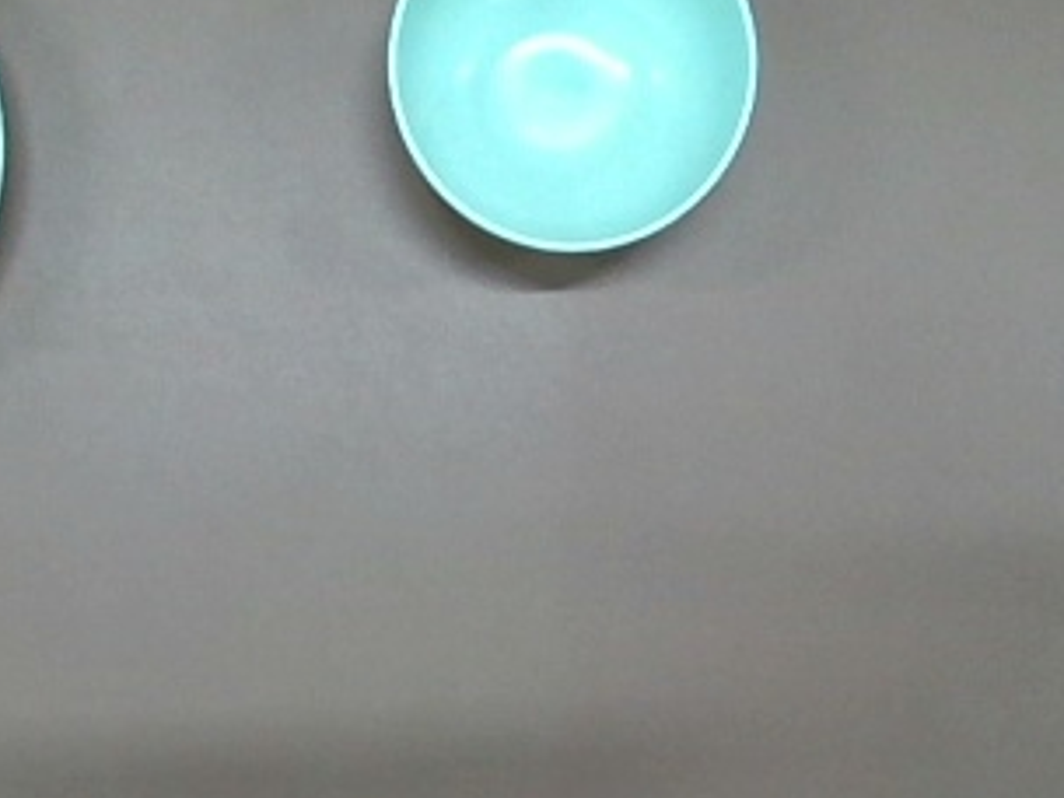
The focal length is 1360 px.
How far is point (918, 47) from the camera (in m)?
0.543
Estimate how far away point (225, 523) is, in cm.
54.8
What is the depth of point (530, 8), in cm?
51.9
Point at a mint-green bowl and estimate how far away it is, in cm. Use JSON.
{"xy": [568, 47], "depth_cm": 52.6}
